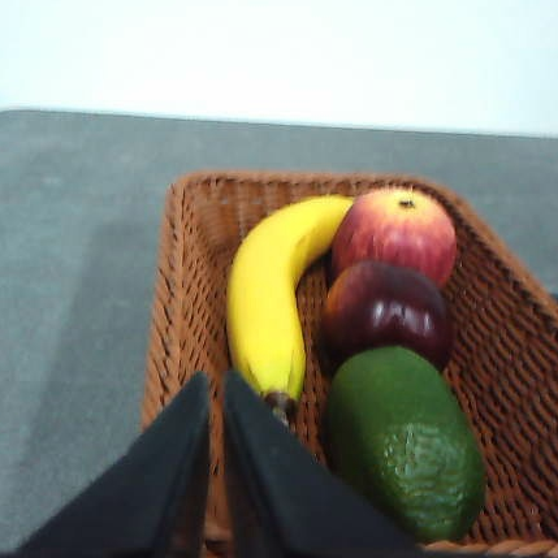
Prompt: Taking the red apple as zero, is the gripper's sideways error toward the camera's right or left?
A. right
B. left
Response: B

Prompt: Suppose the avocado gets towed away from the banana. Which side of the avocado is at the back, right or left?
A. left
B. right
Response: A

Prompt: Starting at the banana in the picture, which horizontal direction leads away from the avocado, right or left?
A. left
B. right
Response: A

Prompt: In the camera image, if the gripper moves a little to the right, is it moving toward or away from the dark purple fruit at (388, 308)?
A. away from
B. toward
Response: B

Prompt: If the red apple and the avocado were slid sideways until both sat on one line of sight from the camera, which would block the view of the other, the avocado or the red apple?
A. the avocado
B. the red apple
Response: A

Prompt: If the robot was trying to centre the red apple, did its aim overshoot to the right?
A. yes
B. no
Response: B

